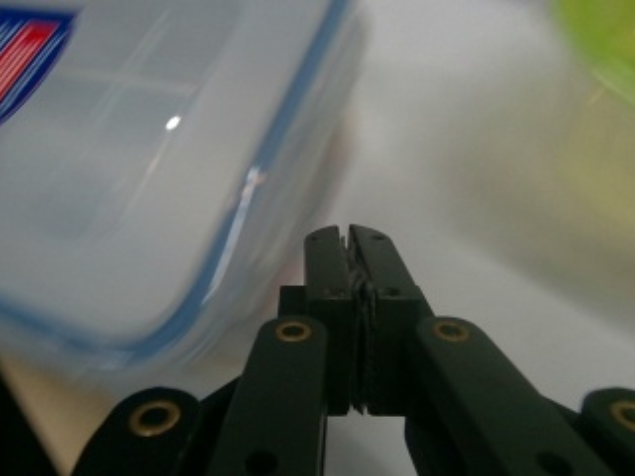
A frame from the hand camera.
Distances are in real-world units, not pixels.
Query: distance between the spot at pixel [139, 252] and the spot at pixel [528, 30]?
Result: 0.189 meters.
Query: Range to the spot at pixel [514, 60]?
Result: 0.181 meters.
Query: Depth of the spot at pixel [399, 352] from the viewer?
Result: 0.076 meters.
